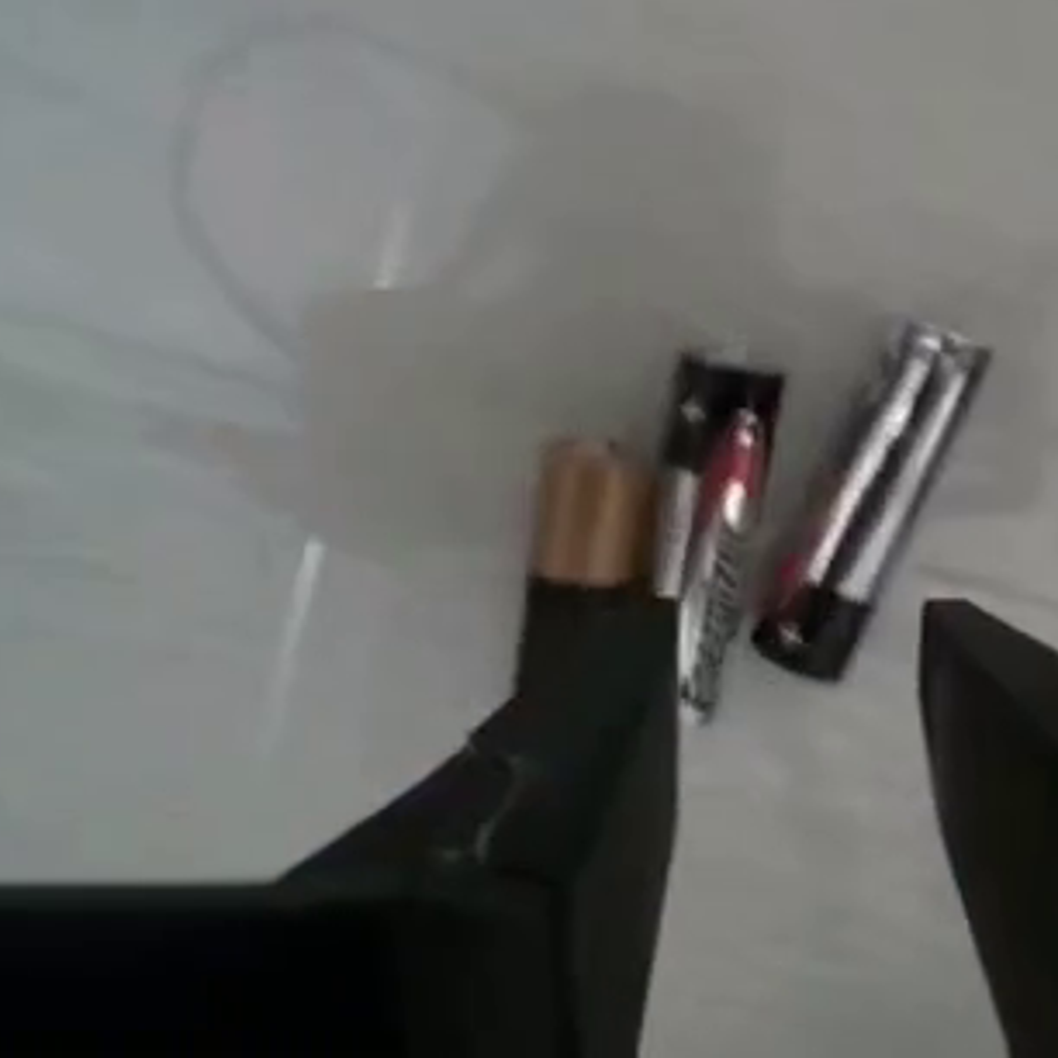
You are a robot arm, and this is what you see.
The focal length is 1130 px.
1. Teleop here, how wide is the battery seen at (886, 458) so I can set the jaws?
0.6in
